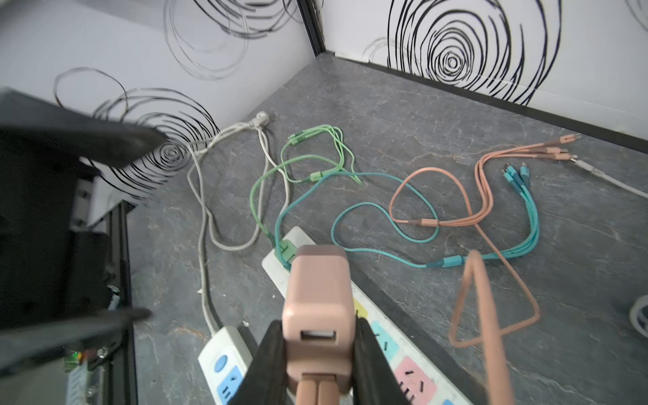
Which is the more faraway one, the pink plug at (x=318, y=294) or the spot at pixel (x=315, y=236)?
the spot at pixel (x=315, y=236)

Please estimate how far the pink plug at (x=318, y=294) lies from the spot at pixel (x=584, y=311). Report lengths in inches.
12.1 in

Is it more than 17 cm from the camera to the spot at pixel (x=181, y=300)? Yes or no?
yes

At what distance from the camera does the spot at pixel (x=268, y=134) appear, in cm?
56.4 cm

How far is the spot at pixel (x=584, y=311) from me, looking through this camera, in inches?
8.7 in

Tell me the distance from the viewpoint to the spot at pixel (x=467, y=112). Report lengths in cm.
39.1 cm

